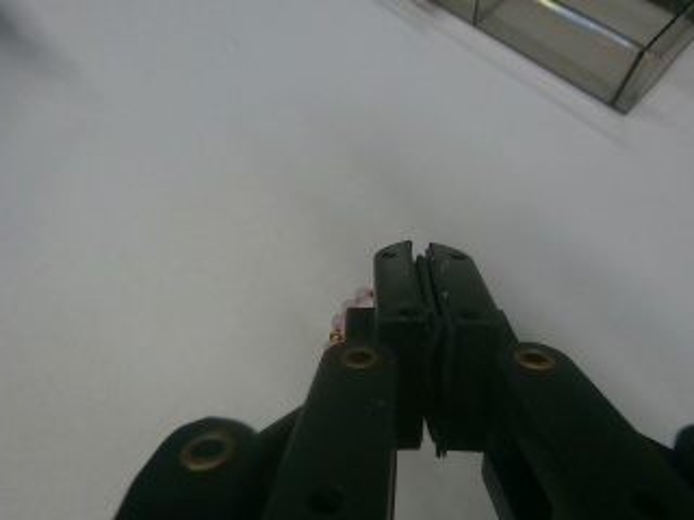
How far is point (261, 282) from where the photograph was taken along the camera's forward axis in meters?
0.170

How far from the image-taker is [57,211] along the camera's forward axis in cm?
19.1

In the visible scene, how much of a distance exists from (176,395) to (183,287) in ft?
0.125

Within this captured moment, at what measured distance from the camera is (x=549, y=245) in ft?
0.543

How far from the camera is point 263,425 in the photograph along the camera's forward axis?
14.9cm

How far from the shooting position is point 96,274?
0.583 ft

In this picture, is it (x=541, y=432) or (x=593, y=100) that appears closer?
(x=541, y=432)

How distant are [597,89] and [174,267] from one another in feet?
0.594

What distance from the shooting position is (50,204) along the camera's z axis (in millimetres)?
192

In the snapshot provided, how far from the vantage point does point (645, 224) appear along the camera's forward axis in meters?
0.165

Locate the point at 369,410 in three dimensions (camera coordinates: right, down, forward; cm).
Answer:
(0.3, 2.0, 6.2)

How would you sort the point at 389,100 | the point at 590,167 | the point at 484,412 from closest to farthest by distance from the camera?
the point at 484,412
the point at 590,167
the point at 389,100

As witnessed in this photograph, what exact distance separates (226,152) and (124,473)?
121 millimetres

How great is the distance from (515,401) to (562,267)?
0.366 feet

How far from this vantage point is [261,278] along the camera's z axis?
17.1 centimetres

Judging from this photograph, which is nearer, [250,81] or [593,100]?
[593,100]

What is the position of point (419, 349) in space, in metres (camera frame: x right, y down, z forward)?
(0.012, 0.015, 0.078)
